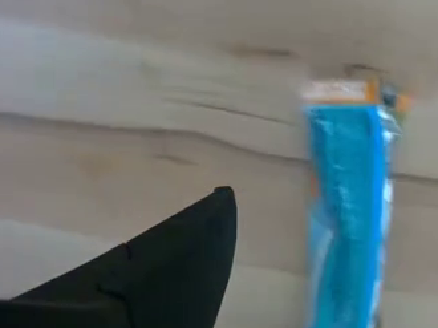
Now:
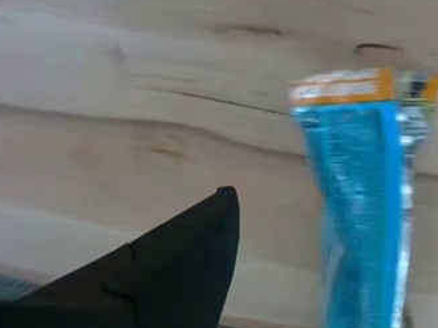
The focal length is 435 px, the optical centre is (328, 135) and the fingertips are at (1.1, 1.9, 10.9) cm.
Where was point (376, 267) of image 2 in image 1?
[361, 256]
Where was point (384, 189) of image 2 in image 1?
[371, 181]
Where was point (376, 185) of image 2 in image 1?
[364, 177]
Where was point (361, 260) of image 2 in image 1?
[349, 249]
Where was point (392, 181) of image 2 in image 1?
[378, 173]
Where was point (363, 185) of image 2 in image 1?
[353, 177]
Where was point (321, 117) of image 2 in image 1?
[325, 114]
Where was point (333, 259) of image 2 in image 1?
[322, 249]
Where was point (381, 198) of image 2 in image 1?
[368, 190]
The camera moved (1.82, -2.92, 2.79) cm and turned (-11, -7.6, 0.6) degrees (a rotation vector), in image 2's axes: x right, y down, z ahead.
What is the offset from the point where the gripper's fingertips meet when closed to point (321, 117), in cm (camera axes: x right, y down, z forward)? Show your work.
Same point in image 1: (325, 114)
Lens distortion: small
Corrected for the turn = (325, 114) rotated by (11, 7.6, -0.6) degrees = (383, 28)
Disparity in y = 28 - 117 = -89 px
Pixels from centre = 28 - 135 = -107 px
Depth = (focal length * move down - pixels from centre * move ahead) / disparity = (435 * (-2.92) - (-107) * 2.79) / (-89) = (-1270.2 - (-298.53)) / (-89) = -971.67 / (-89) = 10.9 cm
Right of the camera = (x - centre x) * depth / focal length = (321 - 328) * 10.9 / 435 = -0.2 cm
Down from the camera = (y - centre y) * depth / focal length = (117 - 135) * 10.9 / 435 = -0.5 cm
Offset = (right, down, depth) - fingertips = (-0.2, -0.5, 10.9) - (1.1, 1.9, 10.9) = (-1.3, -2.4, 0.0) cm
Between the fingers? no
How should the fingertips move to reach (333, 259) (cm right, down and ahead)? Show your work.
Same point in image 1: (322, 249)
Lens distortion: small
Corrected for the turn = (322, 249) rotated by (11, 7.6, -0.6) degrees = (380, 163)
Disparity in y = 163 - 259 = -96 px
Pixels from centre = 163 - 135 = 28 px
Depth = (focal length * move down - pixels from centre * move ahead) / disparity = (435 * (-2.92) - 28 * 2.79) / (-96) = (-1270.2 - 78.12) / (-96) = -1348.32 / (-96) = 14.0 cm
Right of the camera = (x - centre x) * depth / focal length = (333 - 328) * 14.0 / 435 = 0.2 cm
Down from the camera = (y - centre y) * depth / focal length = (259 - 135) * 14.0 / 435 = 4.0 cm
Offset = (right, down, depth) - fingertips = (0.2, 4.0, 14.0) - (1.1, 1.9, 10.9) = (-0.9, 2.1, 3.1) cm
Between the fingers? no
